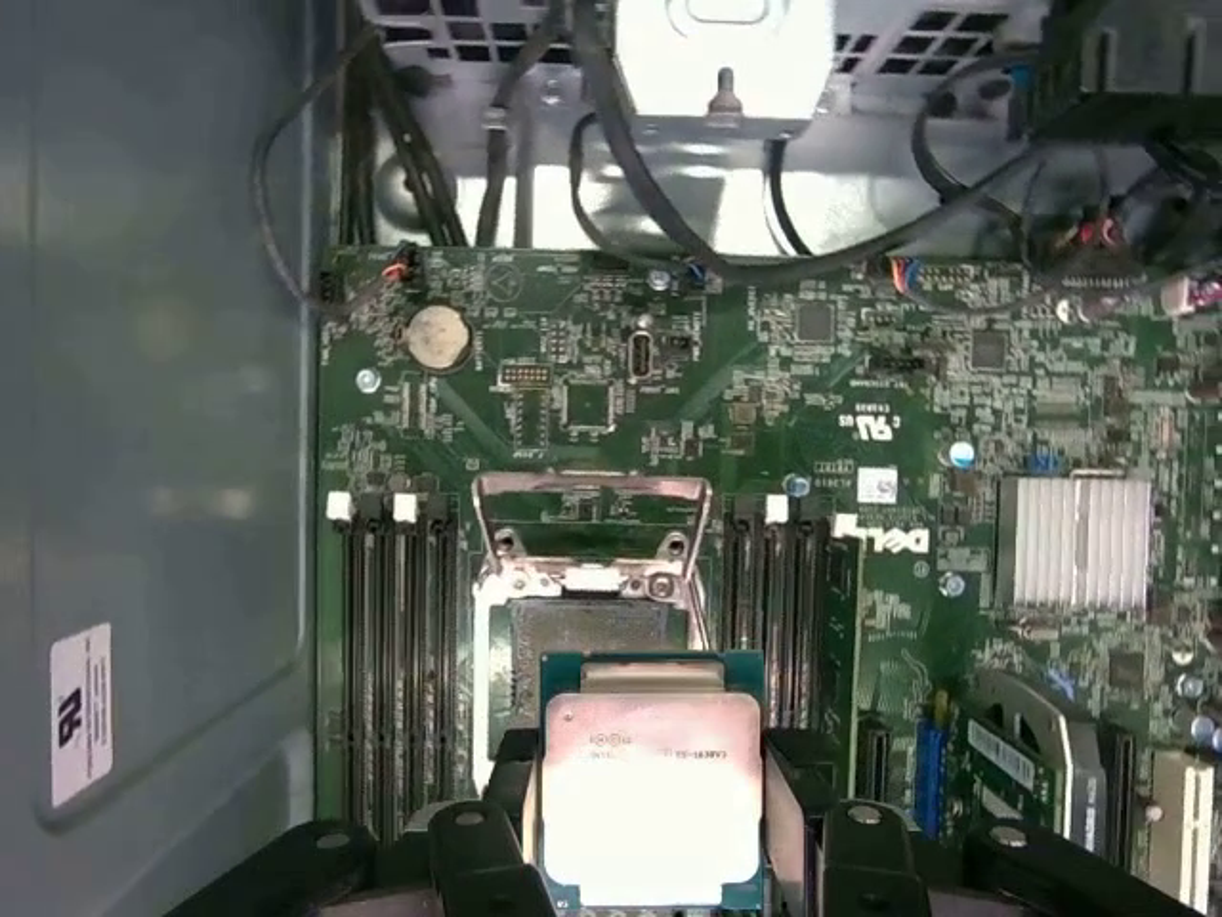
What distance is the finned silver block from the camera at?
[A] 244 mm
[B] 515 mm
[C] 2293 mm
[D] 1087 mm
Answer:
[A] 244 mm
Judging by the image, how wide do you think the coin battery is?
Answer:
22 mm.
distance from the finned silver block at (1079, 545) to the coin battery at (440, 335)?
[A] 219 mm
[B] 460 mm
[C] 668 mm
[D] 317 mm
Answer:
[A] 219 mm
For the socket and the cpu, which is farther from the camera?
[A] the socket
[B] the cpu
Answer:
[A] the socket
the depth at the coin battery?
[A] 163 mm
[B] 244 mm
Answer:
[B] 244 mm
